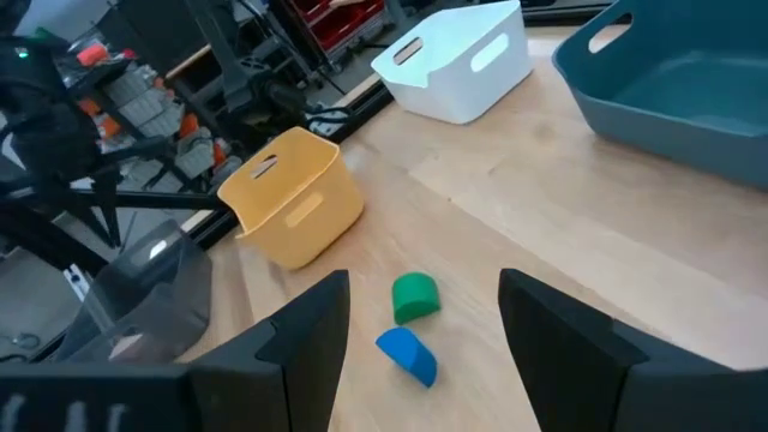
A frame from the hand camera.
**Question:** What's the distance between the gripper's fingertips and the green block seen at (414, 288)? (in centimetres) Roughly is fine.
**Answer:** The gap is 20 cm.

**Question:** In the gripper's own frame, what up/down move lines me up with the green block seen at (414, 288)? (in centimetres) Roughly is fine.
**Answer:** The gripper should go 10 cm down.

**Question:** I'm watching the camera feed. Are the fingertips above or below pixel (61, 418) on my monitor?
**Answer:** In the photo, the fingertips are above pixel (61, 418).

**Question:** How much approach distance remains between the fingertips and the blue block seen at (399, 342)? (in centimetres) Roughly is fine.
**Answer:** Still 12 cm.

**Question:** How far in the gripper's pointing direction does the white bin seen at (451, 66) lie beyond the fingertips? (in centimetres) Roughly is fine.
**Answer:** 35 cm or so.

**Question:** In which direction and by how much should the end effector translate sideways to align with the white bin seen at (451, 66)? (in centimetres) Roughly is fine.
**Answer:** Should be 6 cm right.

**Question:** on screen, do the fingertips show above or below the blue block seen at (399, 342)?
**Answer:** The fingertips appear above the blue block seen at (399, 342) in the 2D image.

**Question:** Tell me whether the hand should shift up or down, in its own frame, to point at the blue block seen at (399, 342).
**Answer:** It's down.

